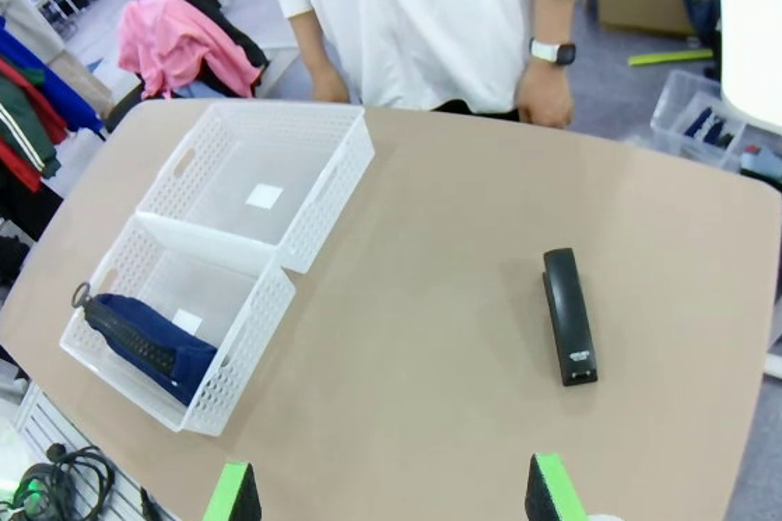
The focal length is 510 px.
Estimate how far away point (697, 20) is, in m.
1.500
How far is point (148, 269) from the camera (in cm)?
68.7
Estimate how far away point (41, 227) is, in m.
1.719
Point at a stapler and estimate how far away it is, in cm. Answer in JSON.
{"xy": [568, 318], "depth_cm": 42.1}
